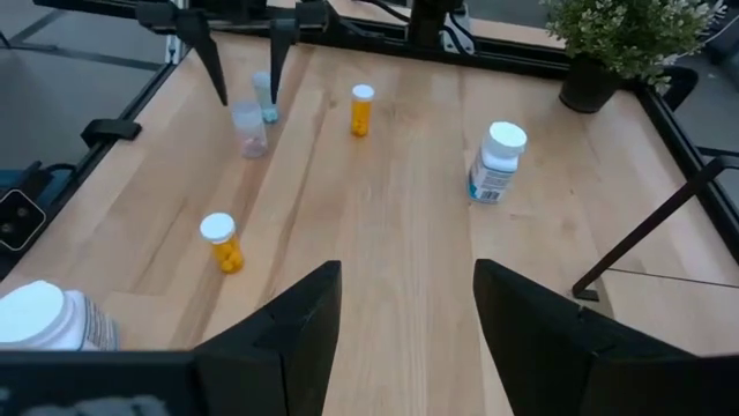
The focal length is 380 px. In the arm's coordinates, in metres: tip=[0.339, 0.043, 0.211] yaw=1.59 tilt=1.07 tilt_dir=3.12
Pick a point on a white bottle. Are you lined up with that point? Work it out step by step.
White bottle: at (498, 162)
Going straight down, the gripper lands: below the image
Error right in the image ~ 0.131 m
Error up in the image ~ 0.232 m
Image right, in the arm's axes = (cos(yaw), sin(yaw)) = (cos(1.59), sin(1.59)) = (-0.019, 1.000)
Image up, in the arm's axes = (-sin(yaw), cos(yaw)) = (-1.000, -0.019)
Move = error right * image right + error up * image up = 0.131 * (-0.019, 1.000) + 0.232 * (-1.000, -0.019) = (-0.234, 0.127) m
Target = tip + move = (0.339, 0.043) + (-0.234, 0.127) = (0.105, 0.170) m
Distance to move = sqrt((-0.234)**2 + 0.127**2) = 0.266 m
Lined up (within 0.02 m)? 0.266 >= 0.02, so no
